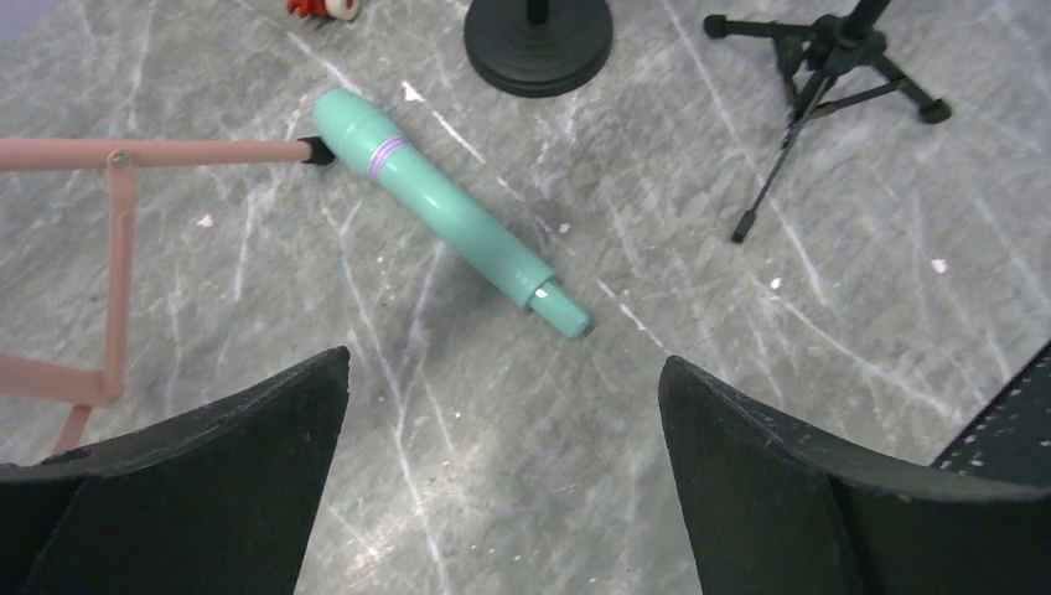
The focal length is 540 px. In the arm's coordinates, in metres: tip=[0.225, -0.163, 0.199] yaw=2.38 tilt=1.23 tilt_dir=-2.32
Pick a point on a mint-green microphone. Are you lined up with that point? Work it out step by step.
Mint-green microphone: at (362, 136)
Going straight down, the gripper lands at: (526, 433)
Offset right in the picture ≈ -0.108 m
Offset up in the picture ≈ 0.186 m
Picture right, in the arm's axes = (cos(yaw), sin(yaw)) = (cos(2.38), sin(2.38)) = (-0.724, 0.690)
Picture up, in the arm's axes = (-sin(yaw), cos(yaw)) = (-0.690, -0.724)
Move = offset right * picture right + offset up * picture up = -0.108 * (-0.724, 0.690) + 0.186 * (-0.690, -0.724) = (-0.050, -0.209) m
Target = tip + move = (0.225, -0.163) + (-0.050, -0.209) = (0.175, -0.372) m
Distance to move = sqrt((-0.050)^2 + (-0.209)^2) = 0.215 m
Lined up (within 0.02 m)? 0.215 >= 0.02, so no
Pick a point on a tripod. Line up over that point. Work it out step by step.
Tripod: at (844, 42)
Going straight down, the gripper lands at: (526, 433)
Offset right in the picture ≈ 0.180 m
Offset up in the picture ≈ 0.202 m
Picture right, in the arm's axes = (cos(yaw), sin(yaw)) = (cos(2.38), sin(2.38)) = (-0.724, 0.690)
Picture up, in the arm's axes = (-sin(yaw), cos(yaw)) = (-0.690, -0.724)
Move = offset right * picture right + offset up * picture up = 0.180 * (-0.724, 0.690) + 0.202 * (-0.690, -0.724) = (-0.270, -0.022) m
Target = tip + move = (0.225, -0.163) + (-0.270, -0.022) = (-0.045, -0.185) m
Distance to move = sqrt((-0.270)^2 + (-0.022)^2) = 0.271 m
Lined up to begin with (within 0.02 m)? 0.271 >= 0.02, so no
